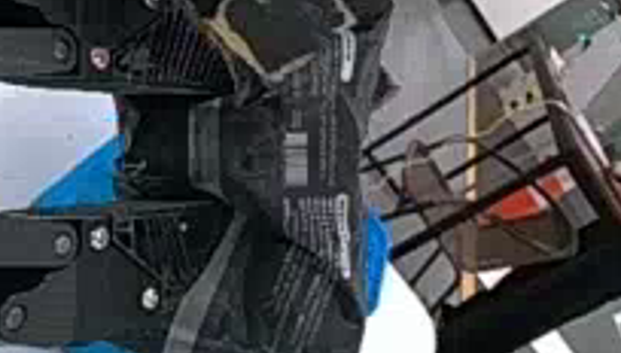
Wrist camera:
Is distance camera to point (576, 293) smaller than 1 m? (Y/N)

N

Is distance camera to point (607, 290) smaller than 4 m? (Y/N)

Y

Is distance camera to point (592, 178) smaller than 3 m? (Y/N)

Y

Is distance camera to point (433, 184) smaller than 1 m? (Y/N)

N

